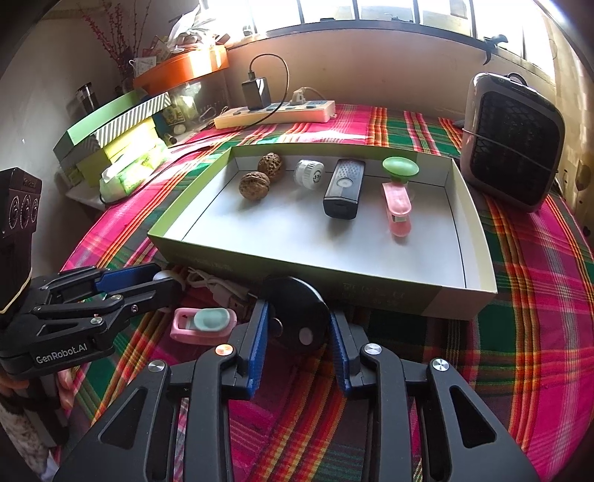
| depth of the green-sided shallow box @ (478, 230) (centimetres) | 11.4 |
| deeper of the pink nail clipper @ (204, 324) and the pink clip @ (397, 210) | pink clip |
| the black round disc @ (297, 314) distance from viewpoint (centimetres) | 10.9 |
| depth to the spot at pixel (316, 227) (centimetres) | 17.9 |
| distance from camera to the spot at pixel (477, 136) (centimetres) | 14.7 |
| the spot at pixel (235, 346)-the spot at pixel (186, 239) closer to camera | spot at pixel (235, 346) |
| distance camera to the spot at pixel (424, 337) (centimetres) | 11.0 |
